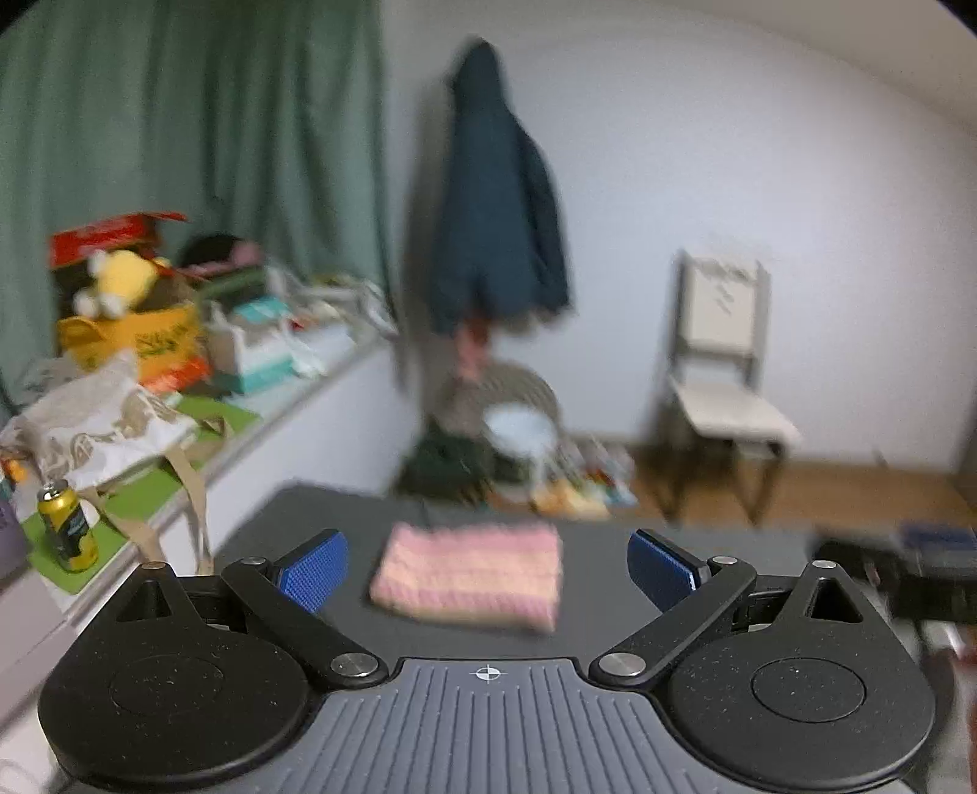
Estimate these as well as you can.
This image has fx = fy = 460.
further back: the grey bedspread at <610, 553> or the pink striped knit garment at <470, 578>	grey bedspread
approx. length of the pink striped knit garment at <470, 578> (millimeters)	274
